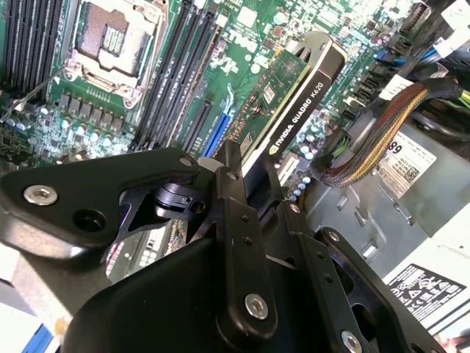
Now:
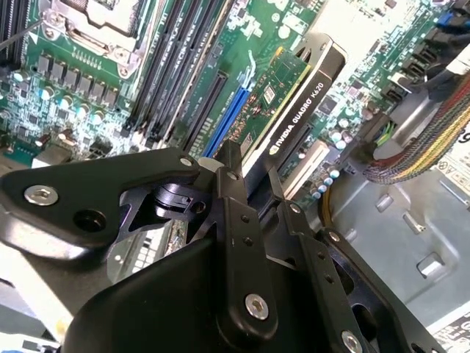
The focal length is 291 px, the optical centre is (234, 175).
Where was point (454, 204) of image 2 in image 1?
[385, 201]
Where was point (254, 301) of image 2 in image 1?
on the gripper
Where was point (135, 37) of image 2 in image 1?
[137, 76]
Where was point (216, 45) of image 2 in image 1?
[201, 81]
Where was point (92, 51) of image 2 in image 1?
[103, 89]
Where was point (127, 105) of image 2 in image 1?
[131, 129]
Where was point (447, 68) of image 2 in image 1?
[379, 96]
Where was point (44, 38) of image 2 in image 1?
[65, 80]
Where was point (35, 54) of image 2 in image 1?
[57, 92]
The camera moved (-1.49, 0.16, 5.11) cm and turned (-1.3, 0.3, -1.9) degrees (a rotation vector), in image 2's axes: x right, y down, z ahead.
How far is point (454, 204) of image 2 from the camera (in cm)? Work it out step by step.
Match in image 1: (385, 201)
Lens distortion: small
Without the rotation = (385, 201) rotated by (1.3, -0.3, 1.9) degrees = (382, 199)
Shift in x = 382 − 454 = -72 px
Pixels from centre = 382 − 234 = 148 px
Depth = (focal length × move right − pixels from centre × move ahead) ÷ shift = (291 × (-1.49) − 148 × 5.11) ÷ (-72) = (-433.59 − 756.28) ÷ (-72) = -1189.87 ÷ (-72) = 16.5 cm
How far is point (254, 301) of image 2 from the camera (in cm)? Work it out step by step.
Match in image 1: it moves with the camera, so can't triangulate
Depth ≈ 6.5 cm
